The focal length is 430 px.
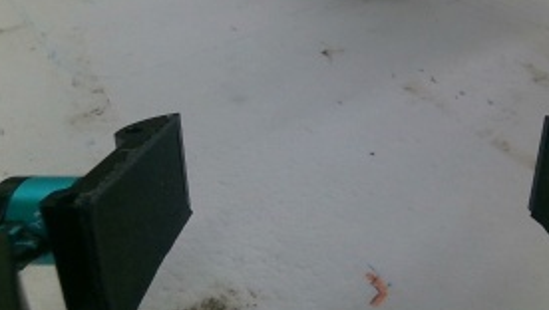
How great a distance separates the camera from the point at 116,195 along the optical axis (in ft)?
0.246

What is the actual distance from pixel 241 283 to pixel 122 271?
0.064m

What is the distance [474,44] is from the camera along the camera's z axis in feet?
0.794

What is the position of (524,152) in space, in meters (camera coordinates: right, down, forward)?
(0.108, -0.001, 0.177)

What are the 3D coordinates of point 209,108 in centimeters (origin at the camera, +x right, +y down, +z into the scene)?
(-2.9, -2.1, 19.9)

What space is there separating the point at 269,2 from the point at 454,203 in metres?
0.182

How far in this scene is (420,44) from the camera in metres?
0.241

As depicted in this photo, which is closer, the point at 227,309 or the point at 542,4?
the point at 227,309

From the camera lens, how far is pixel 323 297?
0.133 m

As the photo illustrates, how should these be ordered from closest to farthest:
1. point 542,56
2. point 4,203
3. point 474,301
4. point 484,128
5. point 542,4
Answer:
point 4,203, point 474,301, point 484,128, point 542,56, point 542,4

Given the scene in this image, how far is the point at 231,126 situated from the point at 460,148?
0.099 m

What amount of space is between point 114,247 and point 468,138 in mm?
158

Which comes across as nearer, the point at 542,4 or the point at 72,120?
the point at 72,120

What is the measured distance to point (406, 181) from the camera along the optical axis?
16.6 centimetres

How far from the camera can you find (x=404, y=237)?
0.484 ft

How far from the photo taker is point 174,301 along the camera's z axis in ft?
0.436

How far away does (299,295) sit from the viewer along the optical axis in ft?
0.437

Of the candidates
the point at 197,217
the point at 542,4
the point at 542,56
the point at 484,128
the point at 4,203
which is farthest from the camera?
the point at 542,4

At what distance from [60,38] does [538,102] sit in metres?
0.253

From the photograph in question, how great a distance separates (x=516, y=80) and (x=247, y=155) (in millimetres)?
150

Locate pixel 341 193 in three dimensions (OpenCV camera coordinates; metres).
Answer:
(0.025, 0.015, 0.162)

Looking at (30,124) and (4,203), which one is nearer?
(4,203)

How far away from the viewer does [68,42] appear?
239 mm
